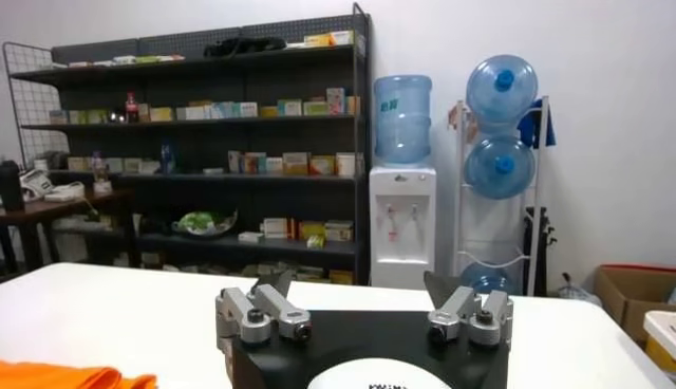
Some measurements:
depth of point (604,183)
Point (604,183) sits about 170.8cm away.

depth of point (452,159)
Point (452,159) sits about 185.9cm away.

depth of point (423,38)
Point (423,38) sits about 177.6cm away.

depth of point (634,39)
Point (634,39) sits about 155.8cm away.

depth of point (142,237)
Point (142,237) sits about 210.1cm away.

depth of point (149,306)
Point (149,306) sits about 63.3cm away.

